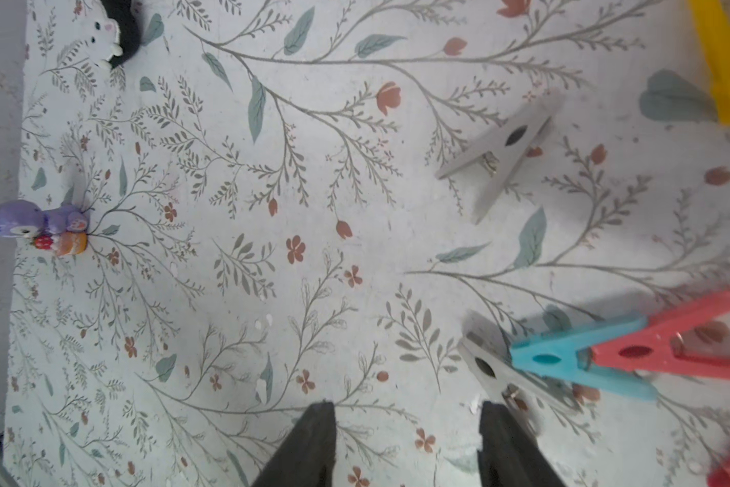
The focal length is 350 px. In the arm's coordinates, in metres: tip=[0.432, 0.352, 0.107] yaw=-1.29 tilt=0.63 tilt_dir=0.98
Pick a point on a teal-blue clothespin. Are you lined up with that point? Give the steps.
Teal-blue clothespin: at (555, 356)
Where the gripper would land, going straight down: (474, 345)
Offset right in the image ≈ 0.034 m
Offset up in the image ≈ 0.000 m
Image right, in the arm's axes = (cos(yaw), sin(yaw)) = (cos(-1.29), sin(-1.29)) = (0.277, -0.961)
Image up, in the arm's axes = (-sin(yaw), cos(yaw)) = (0.961, 0.277)
Move = offset right × image right + offset up × image up = 0.034 × (0.277, -0.961) + 0.000 × (0.961, 0.277) = (0.009, -0.033) m
Goal = tip + move = (0.432, 0.352) + (0.009, -0.033) = (0.441, 0.319) m
Length of the move = √(0.009² + (-0.033)²) = 0.034 m
Lined up (within 0.02 m)? 0.034 ≥ 0.02, so no
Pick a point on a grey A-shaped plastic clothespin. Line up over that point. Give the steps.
Grey A-shaped plastic clothespin: at (507, 140)
Where the gripper would land, going straight down: (474, 345)
Offset right in the image ≈ 0.014 m
Offset up in the image ≈ 0.090 m
Image right, in the arm's axes = (cos(yaw), sin(yaw)) = (cos(-1.29), sin(-1.29)) = (0.277, -0.961)
Image up, in the arm's axes = (-sin(yaw), cos(yaw)) = (0.961, 0.277)
Move = offset right × image right + offset up × image up = 0.014 × (0.277, -0.961) + 0.090 × (0.961, 0.277) = (0.090, 0.011) m
Goal = tip + move = (0.432, 0.352) + (0.090, 0.011) = (0.522, 0.363) m
Length of the move = √(0.090² + 0.011²) = 0.091 m
Lined up to begin with (within 0.02 m)? 0.091 ≥ 0.02, so no
